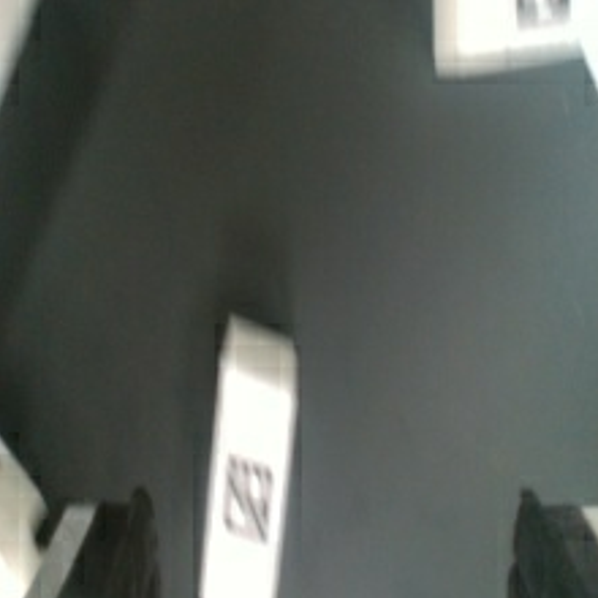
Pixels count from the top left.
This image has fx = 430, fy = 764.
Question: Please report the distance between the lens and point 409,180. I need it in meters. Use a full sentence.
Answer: Measured from the camera, point 409,180 is 0.191 meters away.

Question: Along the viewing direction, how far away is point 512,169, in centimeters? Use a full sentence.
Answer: From the lens, point 512,169 is about 19.0 centimeters away.

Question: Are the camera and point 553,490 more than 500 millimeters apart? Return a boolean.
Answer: false

